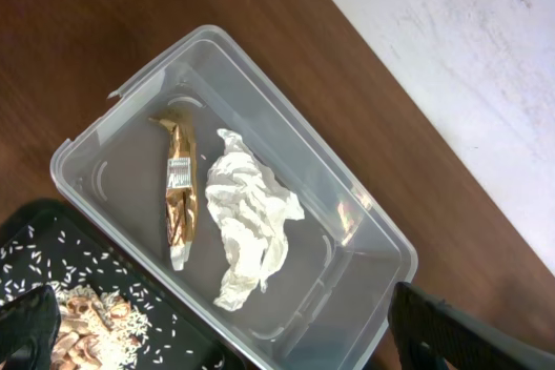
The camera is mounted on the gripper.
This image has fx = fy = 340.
Prompt: the white tissue near 247,219 less than 0.6 m from the end effector fingertips
True or false?
Response: True.

Prompt: Do you know how far the fingertips are from the gold-brown wrapper near 179,191?
Response: 0.250 m.

